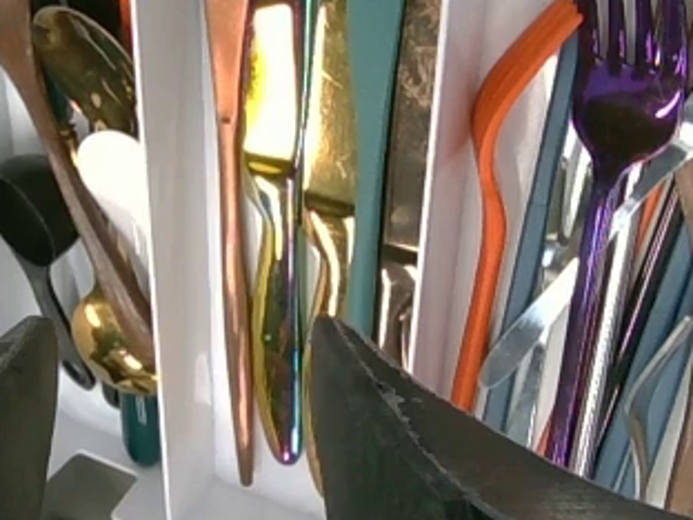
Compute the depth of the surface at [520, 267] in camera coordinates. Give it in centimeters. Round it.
24 cm
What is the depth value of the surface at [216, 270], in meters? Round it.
0.28 m
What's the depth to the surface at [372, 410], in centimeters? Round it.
10 cm
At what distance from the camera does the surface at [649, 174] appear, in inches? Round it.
8 in
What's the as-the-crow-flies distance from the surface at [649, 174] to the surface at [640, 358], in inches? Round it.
2 in
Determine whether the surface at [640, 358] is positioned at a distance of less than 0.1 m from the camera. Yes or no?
no
